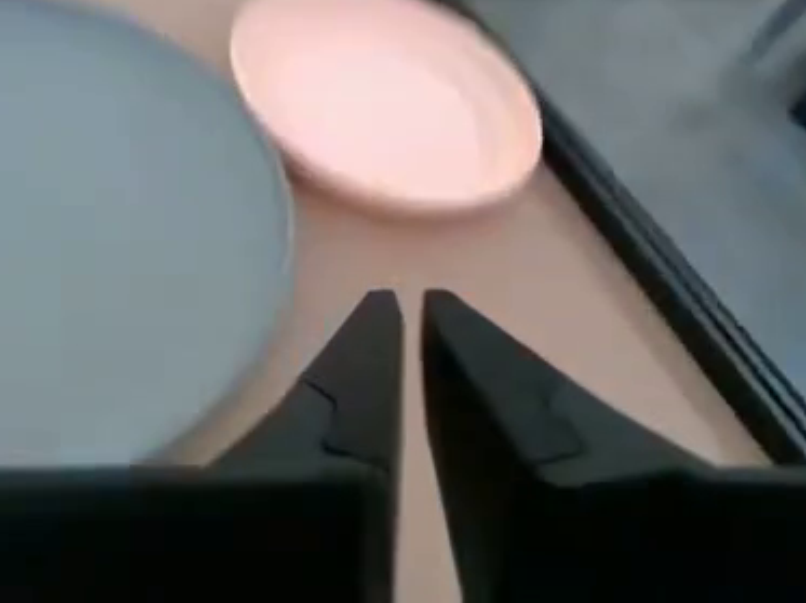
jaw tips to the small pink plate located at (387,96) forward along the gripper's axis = 32.2 centimetres
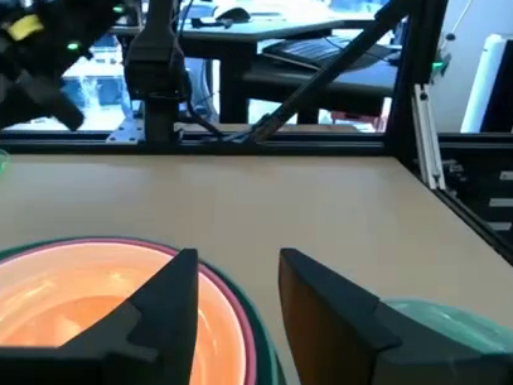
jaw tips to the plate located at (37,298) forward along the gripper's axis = 13.6 centimetres
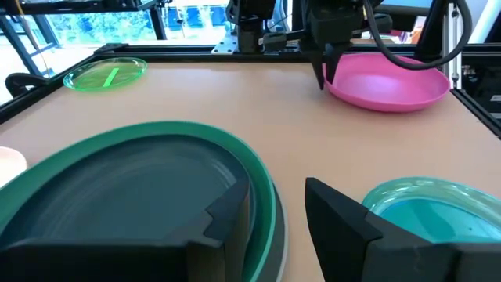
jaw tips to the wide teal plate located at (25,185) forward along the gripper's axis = 10.8 centimetres
